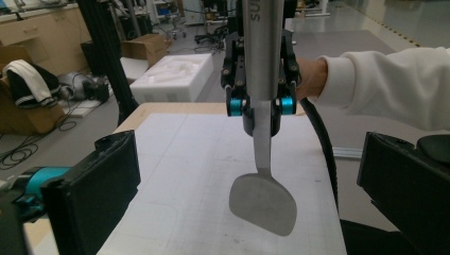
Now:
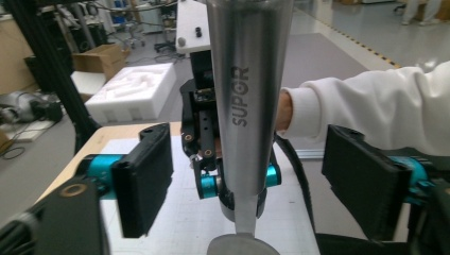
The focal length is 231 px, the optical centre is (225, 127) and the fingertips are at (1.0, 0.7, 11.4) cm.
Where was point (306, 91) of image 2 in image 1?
[343, 61]
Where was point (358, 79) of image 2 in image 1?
[401, 54]
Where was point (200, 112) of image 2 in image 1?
[238, 55]
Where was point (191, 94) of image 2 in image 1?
[234, 41]
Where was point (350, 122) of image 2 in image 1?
[386, 94]
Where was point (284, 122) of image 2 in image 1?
[317, 88]
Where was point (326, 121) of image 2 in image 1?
[360, 90]
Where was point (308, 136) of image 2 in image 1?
[340, 106]
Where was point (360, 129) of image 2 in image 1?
[396, 103]
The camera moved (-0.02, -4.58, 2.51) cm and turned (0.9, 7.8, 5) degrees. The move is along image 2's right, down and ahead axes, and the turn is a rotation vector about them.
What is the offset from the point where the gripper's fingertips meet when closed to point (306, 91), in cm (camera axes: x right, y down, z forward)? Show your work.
In image 1: (343, 61)
Lens distortion: small
With the camera's turn undone = (343, 61) rotated by (-0.9, -7.8, -5) degrees = (300, 60)
Shift in y = 60 - 91 = -31 px
Pixels from centre = 60 - 127 = -67 px
Depth = (focal length × move down - pixels from centre × move ahead) / shift = (231 × (-4.58) - (-67) × 2.51) / (-31) = (-1057.98 - (-168.17)) / (-31) = -889.81 / (-31) = 28.7 cm
Right of the camera = (x - centre x) × depth / focal length = (306 - 225) × 28.7 / 231 = 10.1 cm
Down from the camera = (y - centre y) × depth / focal length = (91 - 127) × 28.7 / 231 = -4.5 cm
From the fingertips = (right, down, depth) - fingertips = (10.1, -4.5, 28.7) - (1.0, 0.7, 11.4) = (9.1, -5.2, 17.3) cm
Would the fingertips close on that exact spot? no
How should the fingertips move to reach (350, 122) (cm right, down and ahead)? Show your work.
In image 1: (386, 94)
Lens distortion: small
With the camera's turn undone = (386, 94) rotated by (-0.9, -7.8, -5) degrees = (340, 89)
Shift in y = 89 - 122 = -33 px
Pixels from centre = 89 - 127 = -38 px
Depth = (focal length × move down - pixels from centre × move ahead) / shift = (231 × (-4.58) - (-38) × 2.51) / (-33) = (-1057.98 - (-95.38)) / (-33) = -962.6 / (-33) = 29.2 cm
Right of the camera ≈ 16.0 cm
Down from the camera ≈ -0.6 cm
From the fingertips = (right, down, depth) - fingertips = (16.0, -0.6, 29.2) - (1.0, 0.7, 11.4) = (15.0, -1.3, 17.8) cm
Would the fingertips close on that exact spot? no
